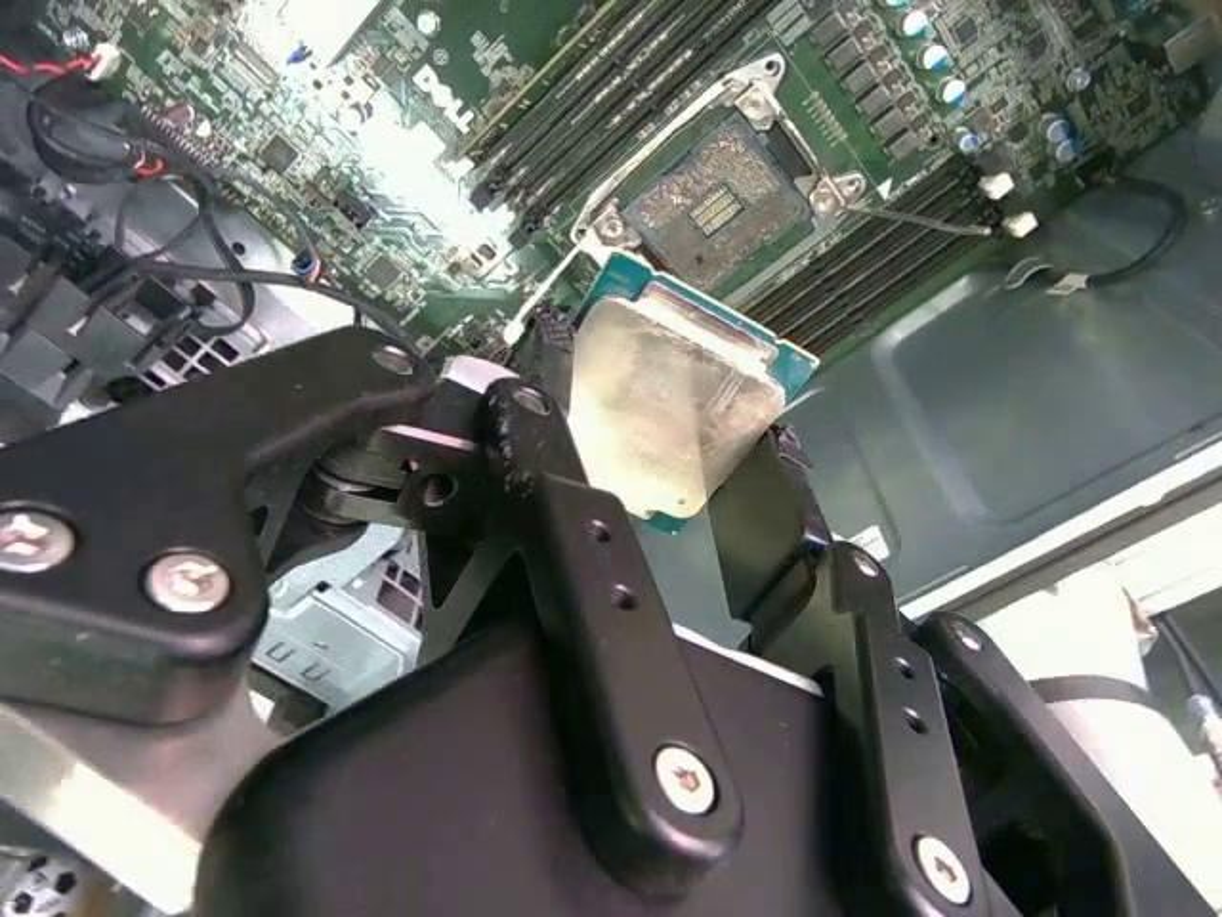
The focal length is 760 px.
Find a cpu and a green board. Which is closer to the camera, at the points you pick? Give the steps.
Cpu: at (667, 405), depth ≈ 14.4 cm
Green board: at (443, 136), depth ≈ 28.9 cm
Compare the depths: 14.4 < 28.9
Closer: cpu
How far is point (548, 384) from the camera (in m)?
0.127
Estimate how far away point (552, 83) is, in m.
0.275
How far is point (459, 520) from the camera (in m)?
0.109
